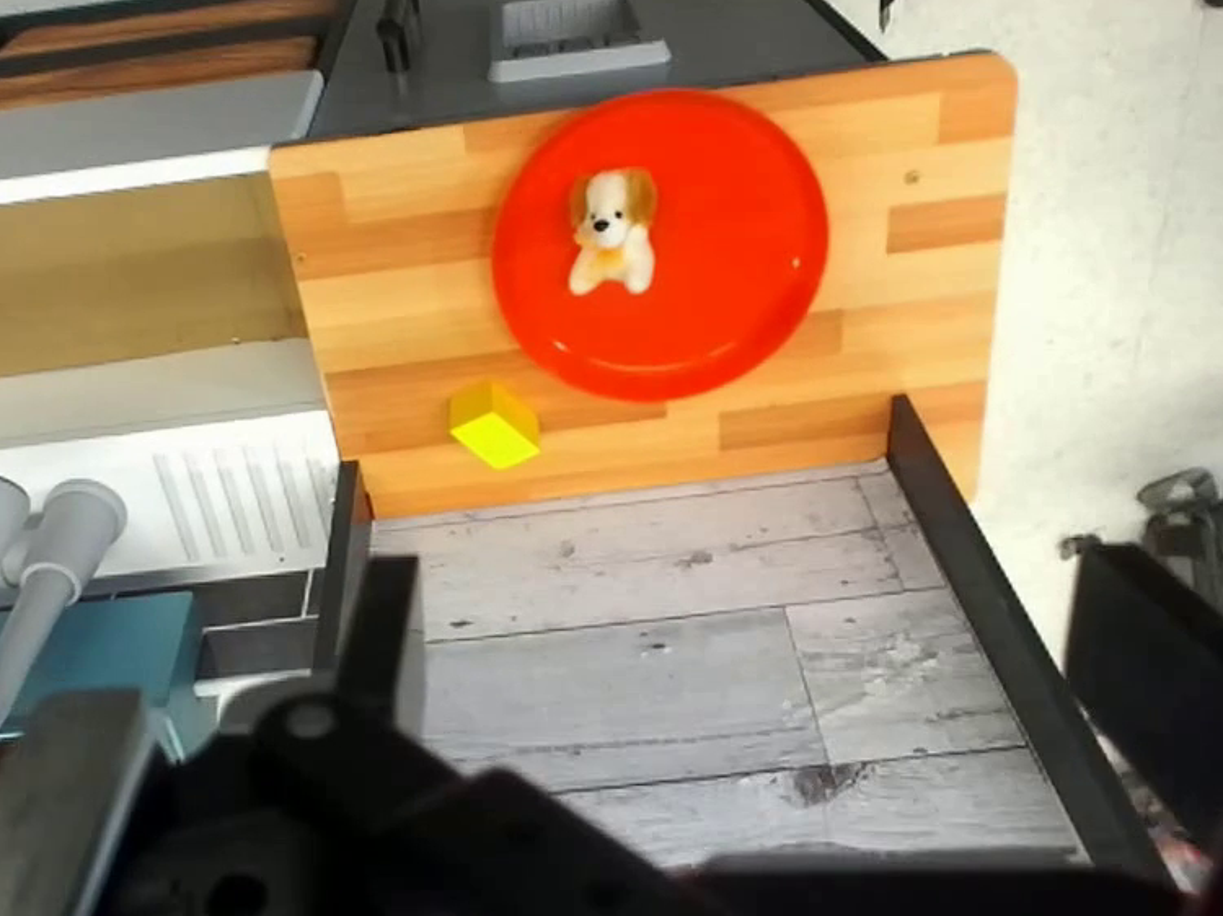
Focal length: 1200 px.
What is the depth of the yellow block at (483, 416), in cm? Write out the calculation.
True size ≈ 6.0 cm
Opposite edges: (455, 393), (533, 457)
Apparent size = √((533 − 455)² + (457 − 393)²) = 101 px
Depth = focal length × true size / apparent size = 1200 × 6.0 / 101 = 71.3 cm
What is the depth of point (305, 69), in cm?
81.3
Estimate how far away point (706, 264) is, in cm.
64.9
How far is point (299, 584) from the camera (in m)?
0.850
